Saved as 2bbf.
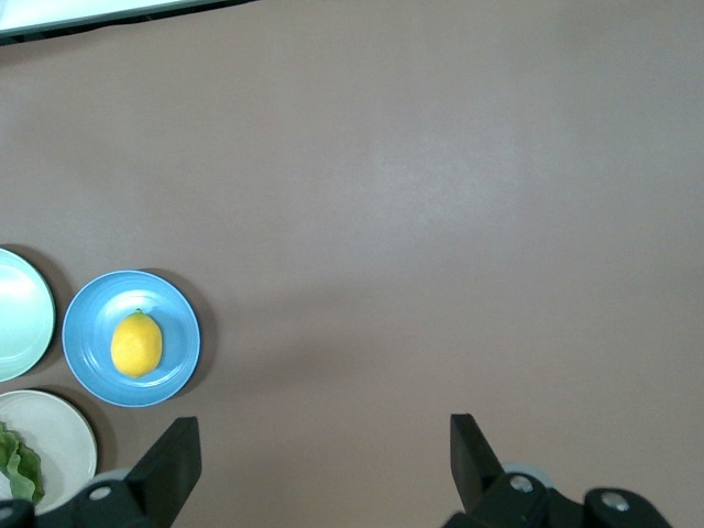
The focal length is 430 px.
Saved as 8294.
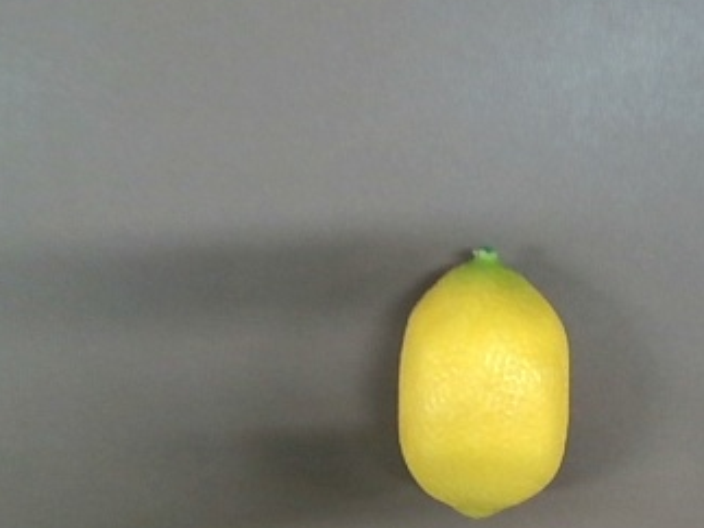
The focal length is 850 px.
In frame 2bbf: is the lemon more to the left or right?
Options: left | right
left

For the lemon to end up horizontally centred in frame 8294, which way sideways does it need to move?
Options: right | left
left

